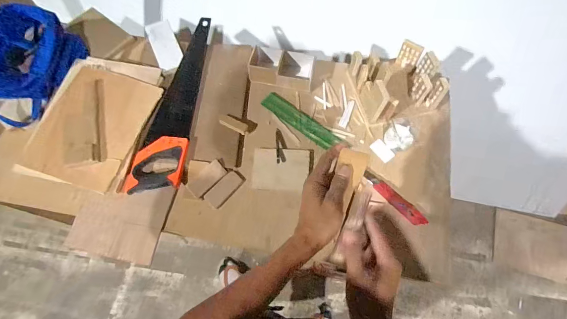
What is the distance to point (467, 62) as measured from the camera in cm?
108.7

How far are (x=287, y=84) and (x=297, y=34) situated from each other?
456 millimetres

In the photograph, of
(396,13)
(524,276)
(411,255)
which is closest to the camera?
(411,255)

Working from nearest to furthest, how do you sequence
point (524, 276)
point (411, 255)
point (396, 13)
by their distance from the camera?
point (411, 255)
point (396, 13)
point (524, 276)

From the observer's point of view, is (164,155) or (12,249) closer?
(164,155)

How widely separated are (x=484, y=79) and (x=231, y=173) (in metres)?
0.989

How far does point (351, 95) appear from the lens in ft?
2.578

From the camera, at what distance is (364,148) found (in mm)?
740

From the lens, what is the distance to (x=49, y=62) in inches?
27.35

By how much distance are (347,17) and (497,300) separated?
4.194 feet

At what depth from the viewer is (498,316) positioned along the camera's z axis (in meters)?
1.232

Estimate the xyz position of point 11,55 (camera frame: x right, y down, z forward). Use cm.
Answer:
(-56.5, -21.6, 63.6)

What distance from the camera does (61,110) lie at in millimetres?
671

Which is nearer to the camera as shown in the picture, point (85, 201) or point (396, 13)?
point (85, 201)

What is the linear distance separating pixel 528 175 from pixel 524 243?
0.293 metres

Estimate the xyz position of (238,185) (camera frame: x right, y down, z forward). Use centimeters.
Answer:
(-10.3, 5.8, 69.6)

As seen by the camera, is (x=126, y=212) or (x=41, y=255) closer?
(x=126, y=212)

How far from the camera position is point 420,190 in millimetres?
699

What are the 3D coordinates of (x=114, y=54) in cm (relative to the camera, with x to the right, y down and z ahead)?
(-43.1, -26.8, 78.0)

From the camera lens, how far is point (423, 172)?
28.09 inches

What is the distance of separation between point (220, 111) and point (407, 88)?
47.6cm

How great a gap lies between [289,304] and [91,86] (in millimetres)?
1062

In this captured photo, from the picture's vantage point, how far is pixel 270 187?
0.693 metres
